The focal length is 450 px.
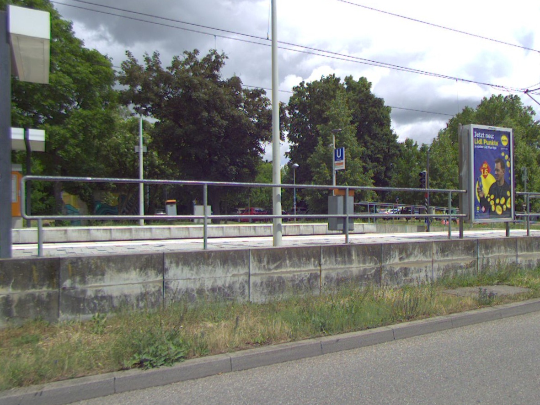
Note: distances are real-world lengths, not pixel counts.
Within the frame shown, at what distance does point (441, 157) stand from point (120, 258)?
3190cm

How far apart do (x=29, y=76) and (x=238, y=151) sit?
19057mm

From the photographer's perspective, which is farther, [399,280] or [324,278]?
[399,280]

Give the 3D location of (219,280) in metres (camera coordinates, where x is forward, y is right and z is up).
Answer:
(6.15, -0.68, -1.02)

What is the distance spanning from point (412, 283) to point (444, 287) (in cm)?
52

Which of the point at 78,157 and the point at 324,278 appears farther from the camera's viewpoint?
the point at 78,157

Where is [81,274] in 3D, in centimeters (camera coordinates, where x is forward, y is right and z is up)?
(540, -220, -81)

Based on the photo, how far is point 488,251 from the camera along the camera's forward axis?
872 cm

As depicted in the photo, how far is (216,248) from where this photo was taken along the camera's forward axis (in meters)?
6.20

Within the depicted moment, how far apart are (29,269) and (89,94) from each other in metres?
19.8

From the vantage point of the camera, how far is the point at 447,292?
6751 mm

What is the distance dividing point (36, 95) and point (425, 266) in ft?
62.3

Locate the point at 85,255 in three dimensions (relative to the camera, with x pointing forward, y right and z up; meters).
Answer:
(5.42, -2.17, -0.60)

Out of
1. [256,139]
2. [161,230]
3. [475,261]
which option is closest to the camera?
[475,261]

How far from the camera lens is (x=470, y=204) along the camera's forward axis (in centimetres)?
858

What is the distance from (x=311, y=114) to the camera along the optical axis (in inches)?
1504

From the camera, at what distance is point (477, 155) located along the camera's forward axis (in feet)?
28.7

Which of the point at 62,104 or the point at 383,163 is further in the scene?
the point at 383,163

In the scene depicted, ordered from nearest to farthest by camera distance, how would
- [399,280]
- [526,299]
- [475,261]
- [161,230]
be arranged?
[526,299], [399,280], [475,261], [161,230]

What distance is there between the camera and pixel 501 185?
906 centimetres

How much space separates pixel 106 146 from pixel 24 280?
26.9 metres

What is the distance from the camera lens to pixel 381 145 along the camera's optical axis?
35.3 m

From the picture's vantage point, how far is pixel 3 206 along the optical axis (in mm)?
5159
